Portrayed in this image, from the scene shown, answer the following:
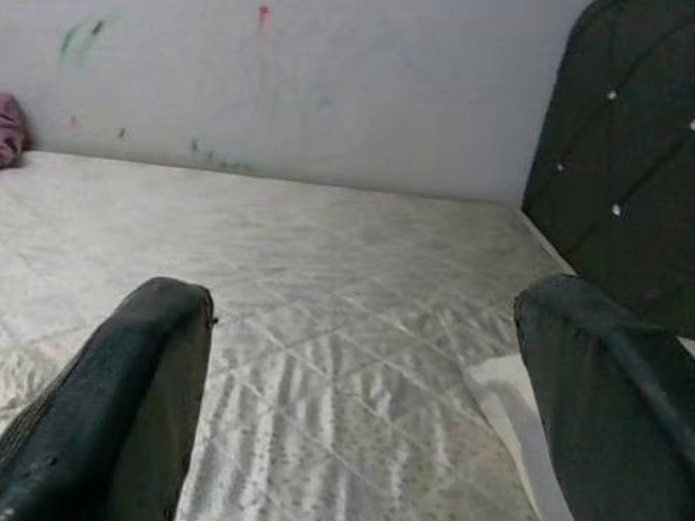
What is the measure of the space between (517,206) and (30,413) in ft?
5.005

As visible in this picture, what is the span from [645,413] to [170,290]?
0.068 meters

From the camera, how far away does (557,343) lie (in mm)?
92

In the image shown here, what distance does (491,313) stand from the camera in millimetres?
1006

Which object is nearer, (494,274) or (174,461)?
(174,461)

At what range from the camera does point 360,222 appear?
1.286 metres

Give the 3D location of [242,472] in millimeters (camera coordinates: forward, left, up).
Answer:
(621, 112, -227)

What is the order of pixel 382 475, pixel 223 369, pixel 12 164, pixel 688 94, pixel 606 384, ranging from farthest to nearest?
pixel 12 164
pixel 688 94
pixel 223 369
pixel 382 475
pixel 606 384

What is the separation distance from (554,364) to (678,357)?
22 mm

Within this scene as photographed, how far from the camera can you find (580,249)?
3.871ft

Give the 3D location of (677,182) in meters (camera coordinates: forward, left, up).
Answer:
(0.927, -0.507, 0.121)

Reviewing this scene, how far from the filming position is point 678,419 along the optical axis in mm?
65

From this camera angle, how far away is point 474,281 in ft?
3.634

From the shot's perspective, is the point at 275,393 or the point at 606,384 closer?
the point at 606,384

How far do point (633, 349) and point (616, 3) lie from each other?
4.448ft

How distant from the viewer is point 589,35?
1.257 m

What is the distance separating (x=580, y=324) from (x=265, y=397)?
681 mm

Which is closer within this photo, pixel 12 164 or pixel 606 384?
pixel 606 384

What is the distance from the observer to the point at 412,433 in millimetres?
719

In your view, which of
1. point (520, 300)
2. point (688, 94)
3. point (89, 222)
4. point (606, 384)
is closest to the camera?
point (606, 384)

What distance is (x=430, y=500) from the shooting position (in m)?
0.633

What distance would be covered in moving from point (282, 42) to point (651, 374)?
1.397 meters

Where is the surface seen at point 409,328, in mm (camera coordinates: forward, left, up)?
(928, -97, -108)
